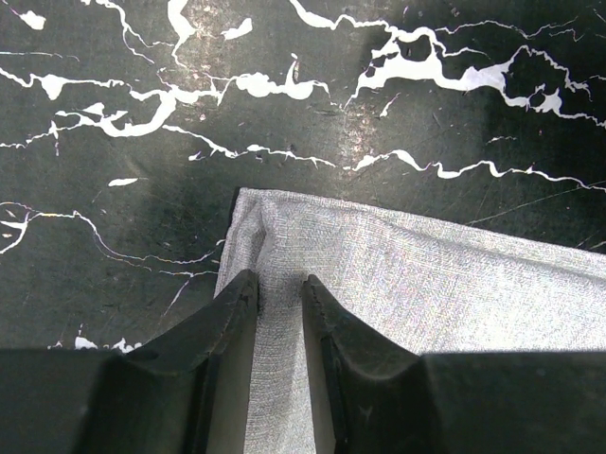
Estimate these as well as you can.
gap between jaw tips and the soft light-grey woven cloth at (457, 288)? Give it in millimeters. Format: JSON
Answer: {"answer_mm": 76}
